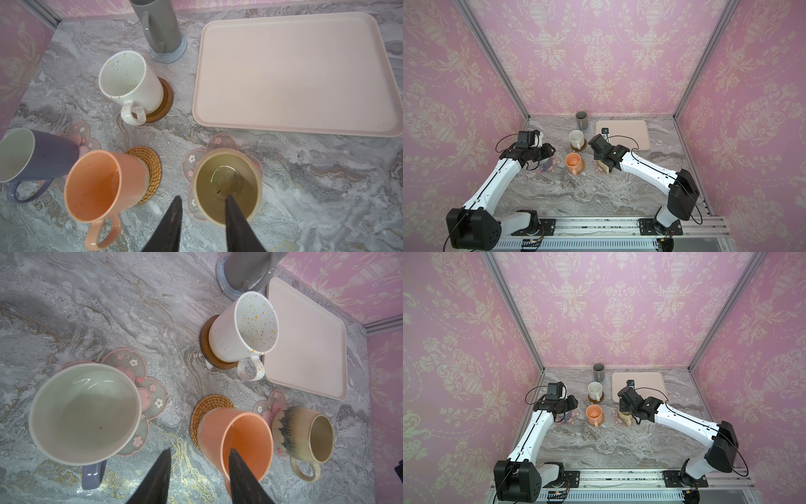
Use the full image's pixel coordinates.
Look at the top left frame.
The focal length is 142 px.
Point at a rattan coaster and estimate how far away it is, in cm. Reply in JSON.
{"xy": [152, 168], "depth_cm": 29.0}
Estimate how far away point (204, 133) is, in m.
0.302
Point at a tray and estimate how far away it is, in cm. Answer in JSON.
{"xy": [294, 72], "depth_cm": 30.9}
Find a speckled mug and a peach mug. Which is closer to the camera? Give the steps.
Speckled mug: at (130, 78), depth: about 30.9 cm
Peach mug: at (102, 185), depth: about 26.3 cm
Depths: 26.3 < 30.9
Answer: peach mug
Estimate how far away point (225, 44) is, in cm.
35.6
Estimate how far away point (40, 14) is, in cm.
48.2
